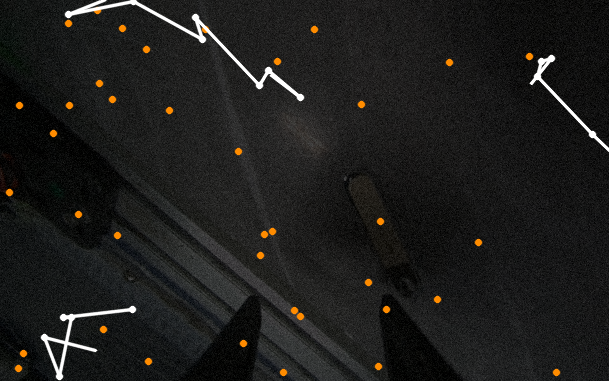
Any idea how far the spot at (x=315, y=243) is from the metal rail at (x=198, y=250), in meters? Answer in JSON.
{"estimate_m": 0.076}

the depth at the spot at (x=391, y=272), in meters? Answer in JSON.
{"estimate_m": 0.098}

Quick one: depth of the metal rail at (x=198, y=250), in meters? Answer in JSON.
{"estimate_m": 0.131}

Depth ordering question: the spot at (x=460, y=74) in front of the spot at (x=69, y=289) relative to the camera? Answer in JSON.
{"estimate": true}

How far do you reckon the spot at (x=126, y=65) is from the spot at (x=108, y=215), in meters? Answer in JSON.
{"estimate_m": 0.090}

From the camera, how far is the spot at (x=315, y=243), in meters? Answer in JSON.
{"estimate_m": 0.105}

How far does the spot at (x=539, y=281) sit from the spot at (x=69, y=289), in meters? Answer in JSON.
{"estimate_m": 0.337}

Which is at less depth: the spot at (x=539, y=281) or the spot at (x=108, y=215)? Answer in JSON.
{"estimate": "spot at (x=539, y=281)"}

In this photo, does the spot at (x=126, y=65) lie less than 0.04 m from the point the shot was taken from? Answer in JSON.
{"estimate": false}

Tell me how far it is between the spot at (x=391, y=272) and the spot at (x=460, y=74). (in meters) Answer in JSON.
{"estimate_m": 0.077}

